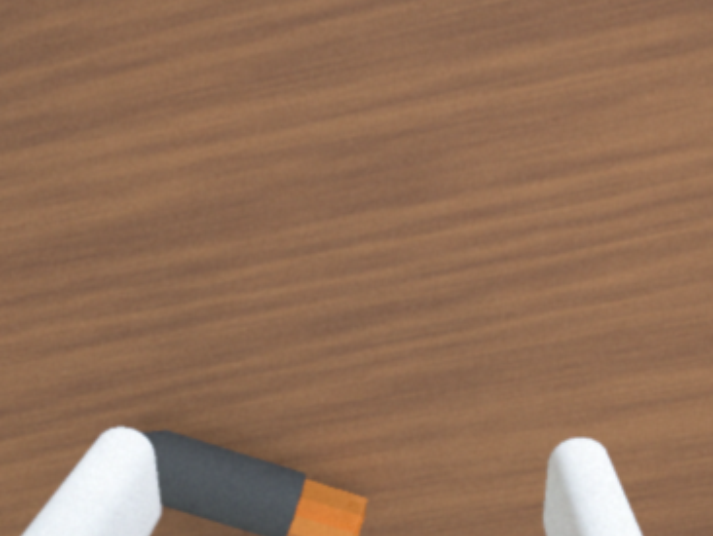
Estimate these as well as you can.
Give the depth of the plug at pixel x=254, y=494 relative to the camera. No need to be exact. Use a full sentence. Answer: The distance between the camera and the plug at pixel x=254, y=494 comes out to 16 centimetres.
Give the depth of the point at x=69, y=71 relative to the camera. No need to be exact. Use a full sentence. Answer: The distance between the camera and the point at x=69, y=71 comes out to 15 centimetres.
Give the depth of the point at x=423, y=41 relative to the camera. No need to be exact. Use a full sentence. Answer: The distance between the camera and the point at x=423, y=41 comes out to 14 centimetres.
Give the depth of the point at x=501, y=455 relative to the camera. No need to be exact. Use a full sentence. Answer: The distance between the camera and the point at x=501, y=455 comes out to 17 centimetres.
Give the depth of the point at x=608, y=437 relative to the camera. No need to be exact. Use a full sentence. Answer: The distance between the camera and the point at x=608, y=437 comes out to 16 centimetres.
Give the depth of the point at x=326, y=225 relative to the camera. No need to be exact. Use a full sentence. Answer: The distance between the camera and the point at x=326, y=225 comes out to 15 centimetres.
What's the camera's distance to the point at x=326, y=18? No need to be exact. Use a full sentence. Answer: Measured from the camera, the point at x=326, y=18 is 14 centimetres away.
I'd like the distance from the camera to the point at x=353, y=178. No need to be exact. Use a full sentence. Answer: The range from the camera to the point at x=353, y=178 is 15 centimetres.
